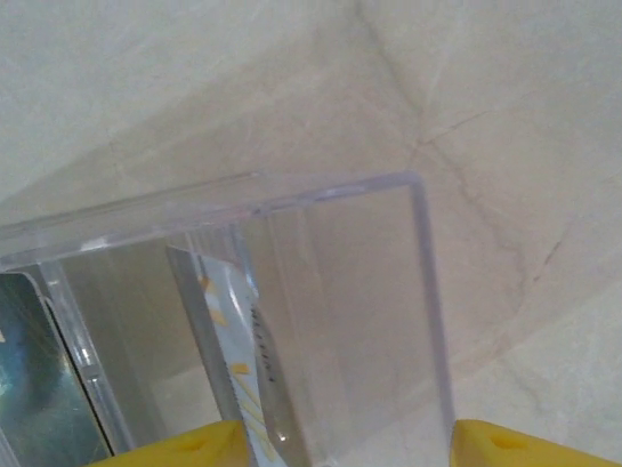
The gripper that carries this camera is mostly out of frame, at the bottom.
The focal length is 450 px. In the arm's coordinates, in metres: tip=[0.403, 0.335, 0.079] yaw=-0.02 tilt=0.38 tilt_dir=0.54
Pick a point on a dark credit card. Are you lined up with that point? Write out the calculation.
Dark credit card: at (33, 378)
Spot straight below the gripper: (288, 339)
Gap right in the image ≈ -0.074 m
Gap up in the image ≈ -0.001 m
Image right, in the arm's axes = (cos(yaw), sin(yaw)) = (cos(-0.02), sin(-0.02)) = (1.000, -0.020)
Image up, in the arm's axes = (-sin(yaw), cos(yaw)) = (0.020, 1.000)
Move = gap right × image right + gap up × image up = -0.074 × (1.000, -0.020) + (-0.001) × (0.020, 1.000) = (-0.074, 0.000) m
Target = tip + move = (0.403, 0.335) + (-0.074, 0.000) = (0.329, 0.335) m
Distance to move = √((-0.074)² + 0.000²) = 0.074 m
Lined up (within 0.02 m)? 0.074 ≥ 0.02, so no
